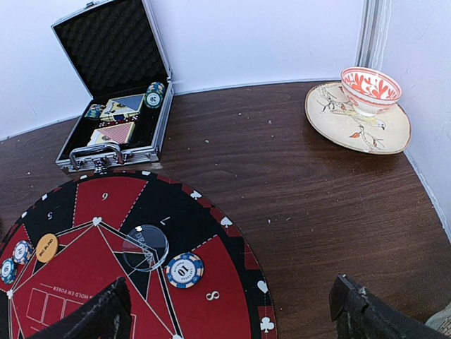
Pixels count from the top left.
1. Where is the tan dish at (357, 123) left-right relative to the gripper fingers, and how far? Measure in m. Digits only. Positive means right.
0.217
2. How far into the scene is the tan dish at (357, 123), counting from the camera? Measure in m. Digits only.
0.364
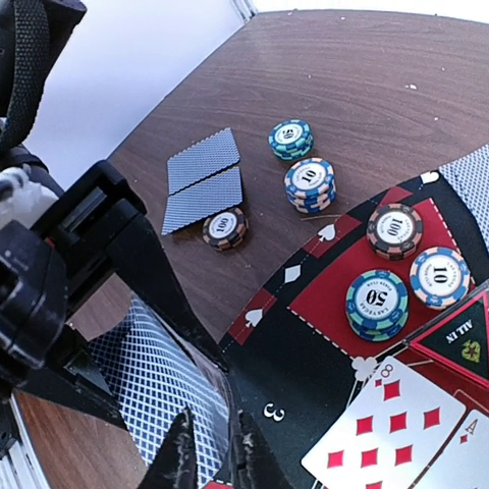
3. Where is the top card at (153, 382) left-right relative to the gripper fingers, and how far? Measure in m. Digits only. Use signs: + is right.
-0.024
4. How far into the scene is the top card at (153, 382), counting from the camera? Measure in m. Digits only.
0.131
